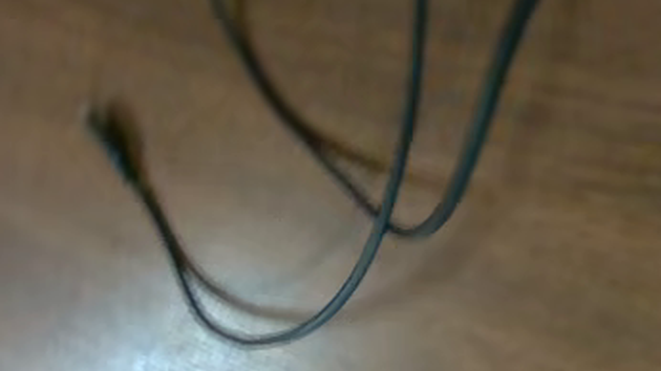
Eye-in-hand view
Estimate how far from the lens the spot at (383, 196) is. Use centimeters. 22.9 cm
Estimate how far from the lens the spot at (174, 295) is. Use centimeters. 28.1 cm
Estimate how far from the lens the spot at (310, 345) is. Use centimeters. 24.4 cm
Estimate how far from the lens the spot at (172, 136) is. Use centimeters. 28.3 cm
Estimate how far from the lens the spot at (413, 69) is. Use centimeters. 22.4 cm
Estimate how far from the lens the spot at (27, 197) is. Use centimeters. 33.4 cm
